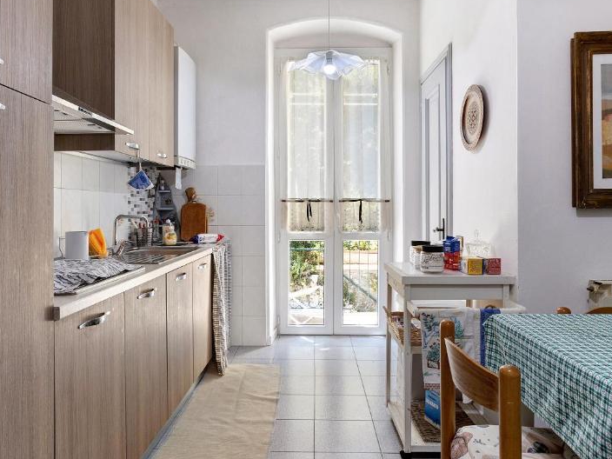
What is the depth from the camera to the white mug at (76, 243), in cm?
213.7
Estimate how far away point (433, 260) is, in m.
2.396
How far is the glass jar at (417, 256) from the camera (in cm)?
256.1
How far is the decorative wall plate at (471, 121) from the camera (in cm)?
276.4
